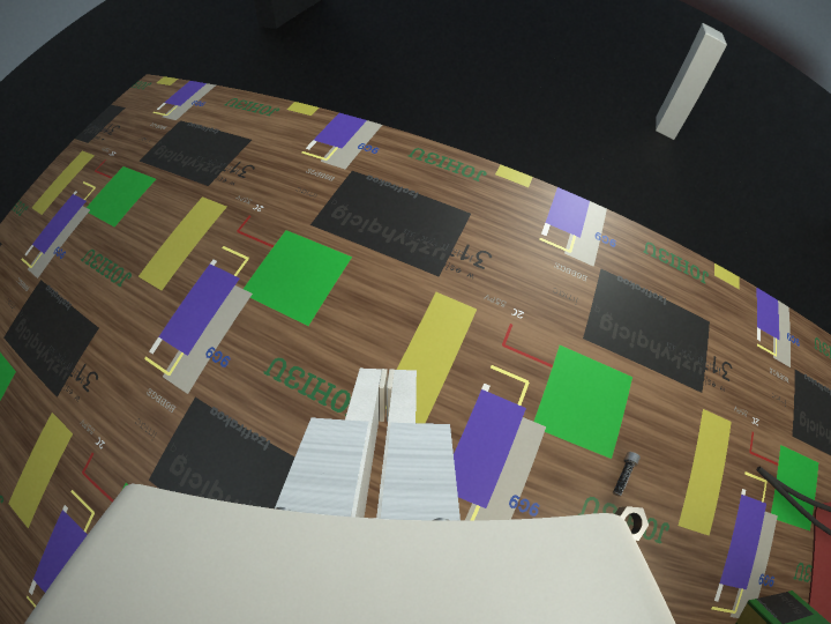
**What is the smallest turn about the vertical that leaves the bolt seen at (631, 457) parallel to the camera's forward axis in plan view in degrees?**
28 degrees

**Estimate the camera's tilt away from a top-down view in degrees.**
27 degrees

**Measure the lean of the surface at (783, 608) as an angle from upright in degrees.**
29 degrees

